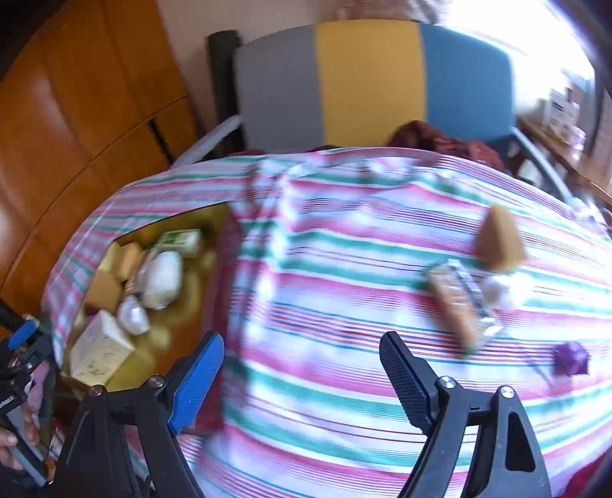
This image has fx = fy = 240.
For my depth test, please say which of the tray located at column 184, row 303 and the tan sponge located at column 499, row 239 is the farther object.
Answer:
tray
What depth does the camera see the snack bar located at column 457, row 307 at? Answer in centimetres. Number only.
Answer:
19.7
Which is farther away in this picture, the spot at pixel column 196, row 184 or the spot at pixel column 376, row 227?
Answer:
spot at pixel column 196, row 184
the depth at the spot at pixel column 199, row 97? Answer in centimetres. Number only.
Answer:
106.6
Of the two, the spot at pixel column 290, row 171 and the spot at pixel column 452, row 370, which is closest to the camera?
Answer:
spot at pixel column 452, row 370
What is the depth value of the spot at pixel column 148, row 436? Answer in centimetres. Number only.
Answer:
4.3
